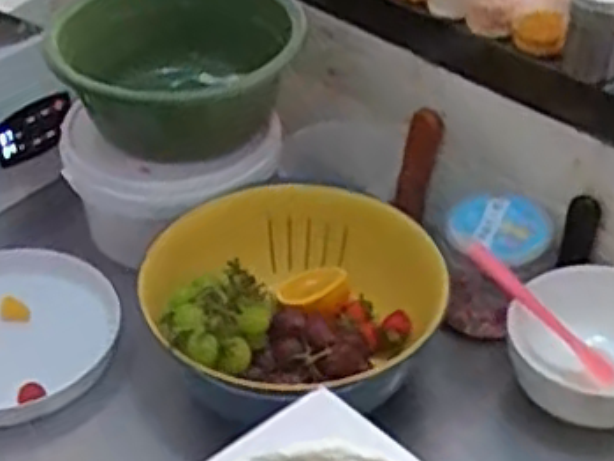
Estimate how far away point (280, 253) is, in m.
0.788
